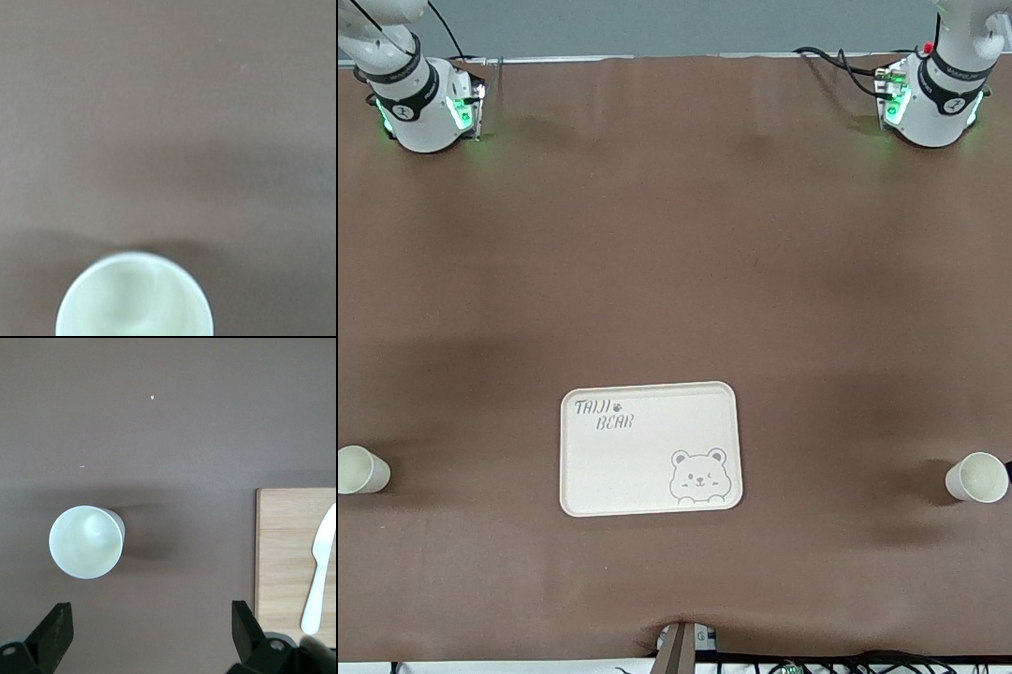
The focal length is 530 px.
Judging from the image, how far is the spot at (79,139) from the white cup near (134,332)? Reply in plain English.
The direct distance between the spot at (79,139) and the white cup near (134,332) works out to 12.8cm.
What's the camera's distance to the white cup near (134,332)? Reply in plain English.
The distance between the camera and the white cup near (134,332) comes out to 33.2cm.
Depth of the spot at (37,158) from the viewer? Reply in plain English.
Along the camera's viewing axis, the spot at (37,158) is 32.7cm out.
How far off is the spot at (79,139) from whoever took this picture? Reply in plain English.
As far as I can tell, the spot at (79,139) is 33.0cm from the camera.
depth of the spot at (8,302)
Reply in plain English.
The spot at (8,302) lies at roughly 32.5cm from the camera.
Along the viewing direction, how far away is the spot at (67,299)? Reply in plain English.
Relative to the camera, the spot at (67,299) sits at a depth of 25.4cm.
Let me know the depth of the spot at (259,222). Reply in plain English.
The range from the camera to the spot at (259,222) is 34.4cm.
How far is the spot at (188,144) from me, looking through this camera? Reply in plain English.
From where the picture was taken, the spot at (188,144) is about 33.8cm away.
